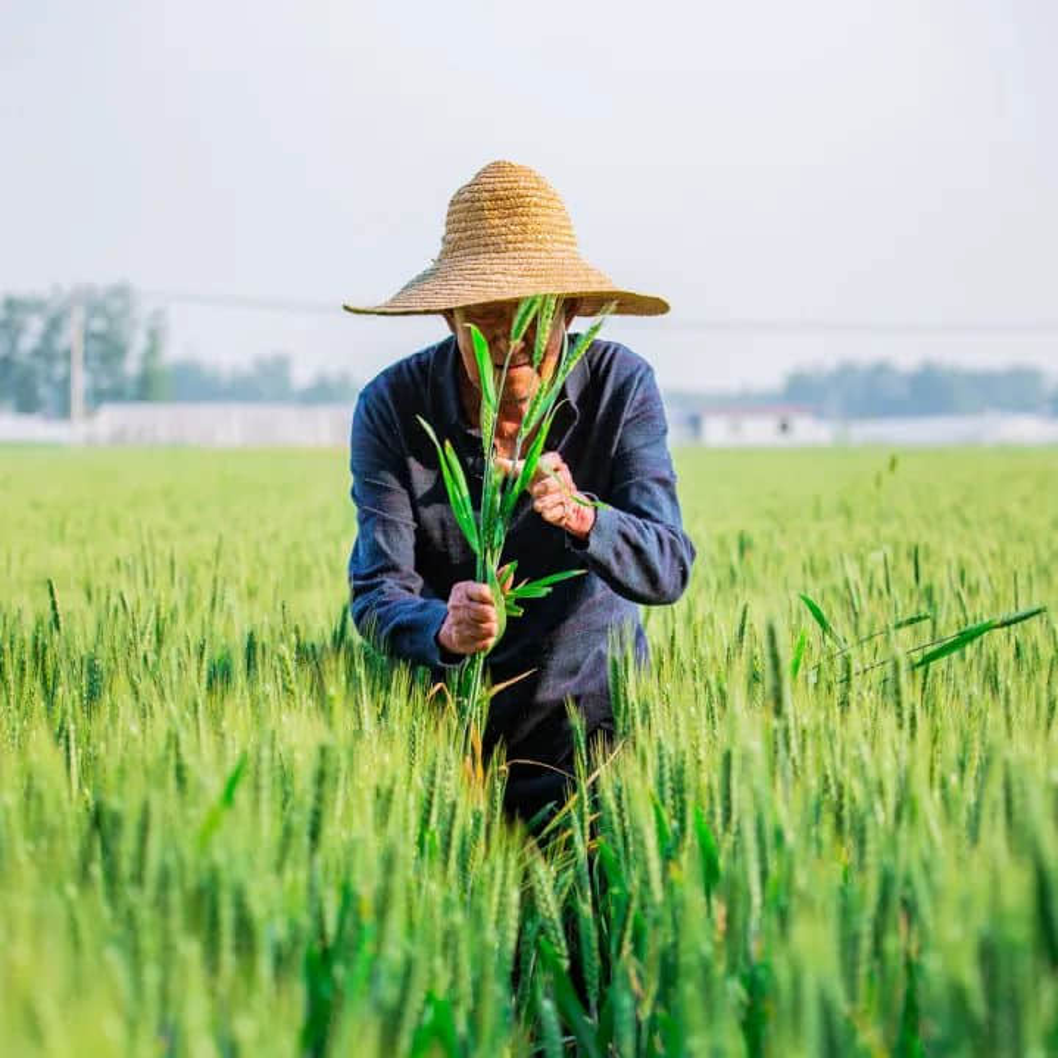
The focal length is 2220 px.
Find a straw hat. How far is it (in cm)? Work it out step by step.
Location: (509, 253)
Endpoints: (345, 306), (665, 303)
Apparent size = sqrt((665 - 345)^2 + (306 - 303)^2) = 320 px
Real size ≈ 43.7 cm
Distance = focal length * real size / apparent size = 2220 * 43.7 / 320 = 303.2 cm
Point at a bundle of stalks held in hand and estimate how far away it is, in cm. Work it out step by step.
Location: (508, 480)
Endpoints: (473, 736), (539, 295)
Apparent size = sqrt((539 - 473)^2 + (736 - 295)^2) = 446 px
Real size ≈ 53.2 cm
Distance = focal length * real size / apparent size = 2220 * 53.2 / 446 = 264.8 cm
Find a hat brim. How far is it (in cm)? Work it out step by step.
Location: (511, 287)
Endpoints: (343, 305), (664, 299)
Apparent size = sqrt((664 - 343)^2 + (305 - 299)^2) = 321 px
Real size ≈ 42.6 cm
Distance = focal length * real size / apparent size = 2220 * 42.6 / 321 = 294.6 cm
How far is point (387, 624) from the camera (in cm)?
295.6
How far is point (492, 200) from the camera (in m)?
3.056
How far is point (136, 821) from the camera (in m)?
1.927
